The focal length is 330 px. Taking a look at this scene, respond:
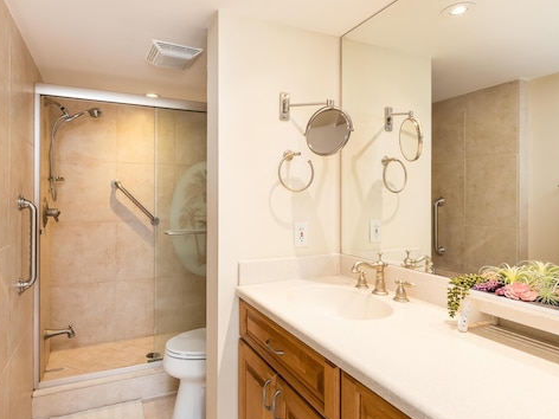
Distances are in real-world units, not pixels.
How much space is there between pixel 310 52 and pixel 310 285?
114 cm

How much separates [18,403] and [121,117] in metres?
1.95

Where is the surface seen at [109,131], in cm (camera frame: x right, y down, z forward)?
(-138, -63, 250)

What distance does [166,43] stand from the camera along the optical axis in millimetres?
1683

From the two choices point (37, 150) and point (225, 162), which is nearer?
point (225, 162)

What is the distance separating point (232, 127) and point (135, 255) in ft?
5.83

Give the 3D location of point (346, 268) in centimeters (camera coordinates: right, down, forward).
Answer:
(33, 30, 172)

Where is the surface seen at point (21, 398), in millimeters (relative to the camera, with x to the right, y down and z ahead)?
(-1316, 963, 1558)

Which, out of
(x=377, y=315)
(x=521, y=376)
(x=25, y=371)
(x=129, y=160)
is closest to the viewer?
(x=521, y=376)

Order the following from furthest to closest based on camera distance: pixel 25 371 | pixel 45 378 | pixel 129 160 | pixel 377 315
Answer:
pixel 129 160 → pixel 45 378 → pixel 25 371 → pixel 377 315

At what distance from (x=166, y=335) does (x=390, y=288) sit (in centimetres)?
166

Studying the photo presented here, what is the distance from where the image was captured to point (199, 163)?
235 cm

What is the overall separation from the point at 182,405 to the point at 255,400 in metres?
0.79

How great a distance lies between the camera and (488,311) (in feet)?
3.41

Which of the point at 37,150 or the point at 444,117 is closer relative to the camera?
the point at 444,117

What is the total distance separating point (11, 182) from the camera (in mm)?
1368

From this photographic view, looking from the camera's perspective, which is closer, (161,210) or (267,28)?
(267,28)

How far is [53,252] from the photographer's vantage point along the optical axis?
2.40 meters

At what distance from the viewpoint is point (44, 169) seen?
2017mm

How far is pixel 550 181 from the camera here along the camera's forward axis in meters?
1.07

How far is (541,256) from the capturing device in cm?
108

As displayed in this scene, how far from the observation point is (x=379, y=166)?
1609mm

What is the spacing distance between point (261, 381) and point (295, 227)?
696 mm
